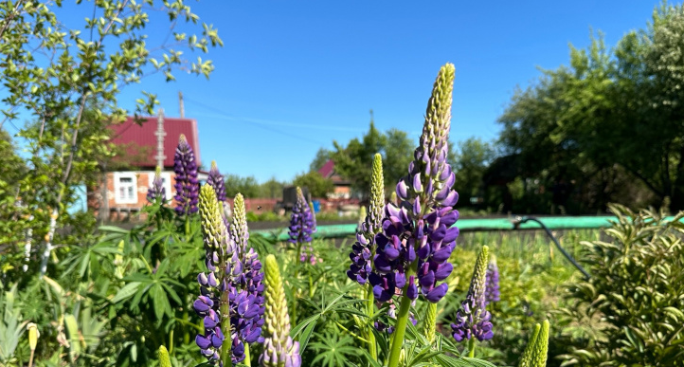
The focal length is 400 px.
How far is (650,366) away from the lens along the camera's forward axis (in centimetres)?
254

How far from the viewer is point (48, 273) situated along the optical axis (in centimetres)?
444

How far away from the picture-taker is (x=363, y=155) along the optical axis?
2992 centimetres

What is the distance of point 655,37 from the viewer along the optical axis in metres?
17.4

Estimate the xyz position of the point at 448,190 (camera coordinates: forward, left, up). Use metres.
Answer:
(1.09, -0.29, -0.02)

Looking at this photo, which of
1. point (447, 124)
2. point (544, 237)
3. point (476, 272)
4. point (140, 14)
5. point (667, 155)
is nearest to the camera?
point (447, 124)

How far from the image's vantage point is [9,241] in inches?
150

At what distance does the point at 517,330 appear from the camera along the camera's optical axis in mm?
4497

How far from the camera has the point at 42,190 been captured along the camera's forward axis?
13.9ft

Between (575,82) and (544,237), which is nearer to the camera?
(544,237)

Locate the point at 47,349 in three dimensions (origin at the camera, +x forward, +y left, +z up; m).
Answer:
(3.79, 2.77, -1.56)

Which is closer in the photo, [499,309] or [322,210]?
[499,309]

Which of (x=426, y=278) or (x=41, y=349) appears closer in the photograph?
(x=426, y=278)

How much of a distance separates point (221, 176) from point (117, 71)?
67.5 inches

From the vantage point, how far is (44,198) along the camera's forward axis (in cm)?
414

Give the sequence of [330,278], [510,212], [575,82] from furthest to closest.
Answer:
[510,212], [575,82], [330,278]

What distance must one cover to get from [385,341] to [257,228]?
16.2 m

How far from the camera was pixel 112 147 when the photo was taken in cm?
450

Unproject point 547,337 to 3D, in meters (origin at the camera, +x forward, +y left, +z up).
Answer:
(1.41, -0.72, -0.54)

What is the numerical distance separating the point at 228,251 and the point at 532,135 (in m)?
29.8

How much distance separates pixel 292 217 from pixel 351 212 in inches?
1067

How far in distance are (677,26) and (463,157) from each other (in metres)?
19.4

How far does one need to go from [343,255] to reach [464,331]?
1.64m
